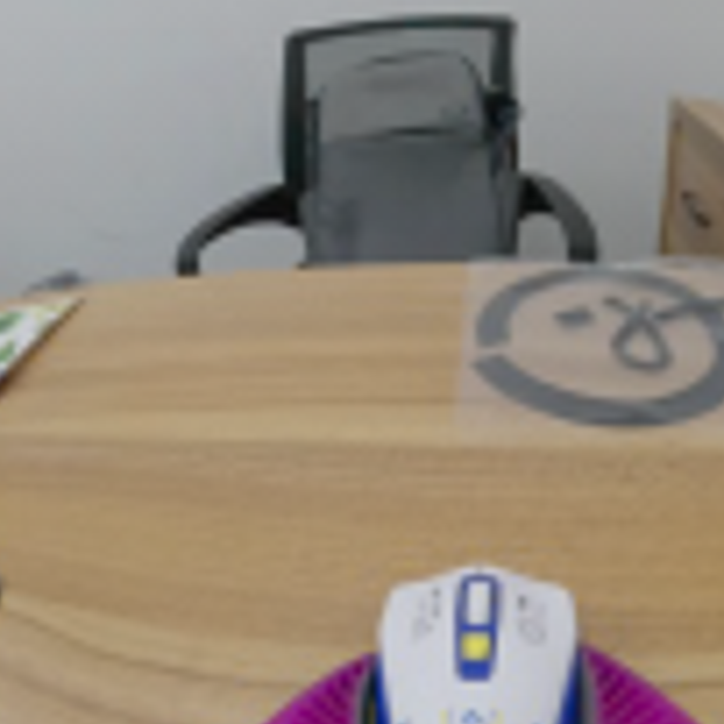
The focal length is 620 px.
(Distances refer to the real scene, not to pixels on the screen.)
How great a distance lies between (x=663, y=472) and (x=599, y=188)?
4.308ft

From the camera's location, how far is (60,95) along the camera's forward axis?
1.53 metres

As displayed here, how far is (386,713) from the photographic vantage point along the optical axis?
4.51 inches

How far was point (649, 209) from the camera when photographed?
138.5cm

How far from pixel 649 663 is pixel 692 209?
0.91 meters

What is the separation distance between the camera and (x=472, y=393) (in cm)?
31.3

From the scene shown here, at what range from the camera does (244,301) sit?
1.446 feet

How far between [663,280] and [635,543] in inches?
8.90

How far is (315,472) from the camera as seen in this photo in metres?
0.28

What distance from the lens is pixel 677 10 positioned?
1.10m

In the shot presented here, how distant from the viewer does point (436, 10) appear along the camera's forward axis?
125.9 centimetres

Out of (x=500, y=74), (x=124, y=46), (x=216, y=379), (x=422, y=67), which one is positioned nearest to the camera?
(x=216, y=379)

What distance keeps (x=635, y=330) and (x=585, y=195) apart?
1201 mm

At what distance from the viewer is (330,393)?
331 mm

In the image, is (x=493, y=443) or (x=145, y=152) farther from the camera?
(x=145, y=152)

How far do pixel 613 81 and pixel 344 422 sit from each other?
1291mm

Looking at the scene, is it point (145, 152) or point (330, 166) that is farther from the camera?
point (145, 152)

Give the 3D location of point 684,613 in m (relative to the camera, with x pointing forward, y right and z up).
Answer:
(0.188, 0.114, -0.090)

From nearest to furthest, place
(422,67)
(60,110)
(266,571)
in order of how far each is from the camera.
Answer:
(266,571) < (422,67) < (60,110)

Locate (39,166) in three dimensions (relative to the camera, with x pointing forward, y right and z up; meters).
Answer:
(1.669, -1.023, 0.619)

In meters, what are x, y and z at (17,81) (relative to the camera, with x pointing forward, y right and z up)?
(1.515, -1.081, 0.866)

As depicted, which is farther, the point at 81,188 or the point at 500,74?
the point at 81,188

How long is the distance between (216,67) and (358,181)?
77.4 centimetres
